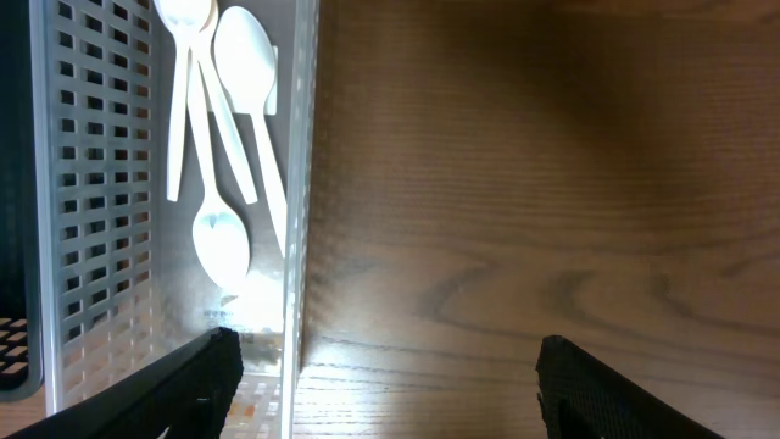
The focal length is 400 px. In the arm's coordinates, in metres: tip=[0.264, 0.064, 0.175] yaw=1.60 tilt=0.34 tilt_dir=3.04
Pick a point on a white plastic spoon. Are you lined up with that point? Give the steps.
White plastic spoon: at (221, 238)
Spot straight below the gripper: (375, 242)
Offset right in the picture ≈ -0.106 m
Offset up in the picture ≈ 0.003 m
Picture right, in the arm's axes = (cos(yaw), sin(yaw)) = (cos(1.60), sin(1.60)) = (-0.029, 1.000)
Picture up, in the arm's axes = (-sin(yaw), cos(yaw)) = (-1.000, -0.029)
Move = offset right × picture right + offset up × picture up = -0.106 × (-0.029, 1.000) + 0.003 × (-1.000, -0.029) = (0.000, -0.106) m
Goal = tip + move = (0.264, 0.064) + (0.000, -0.106) = (0.264, -0.042) m
Distance to move = √(0.000² + (-0.106)²) = 0.106 m
Lined up (within 0.02 m)? 0.106 ≥ 0.02, so no
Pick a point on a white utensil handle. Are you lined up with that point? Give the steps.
White utensil handle: at (228, 129)
Spot straight below the gripper: (375, 242)
Offset right in the picture ≈ -0.099 m
Offset up in the picture ≈ 0.077 m
Picture right, in the arm's axes = (cos(yaw), sin(yaw)) = (cos(1.60), sin(1.60)) = (-0.029, 1.000)
Picture up, in the arm's axes = (-sin(yaw), cos(yaw)) = (-1.000, -0.029)
Move = offset right × picture right + offset up × picture up = -0.099 × (-0.029, 1.000) + 0.077 × (-1.000, -0.029) = (-0.074, -0.101) m
Goal = tip + move = (0.264, 0.064) + (-0.074, -0.101) = (0.190, -0.037) m
Distance to move = √((-0.074)² + (-0.101)²) = 0.125 m
Lined up (within 0.02 m)? 0.125 ≥ 0.02, so no
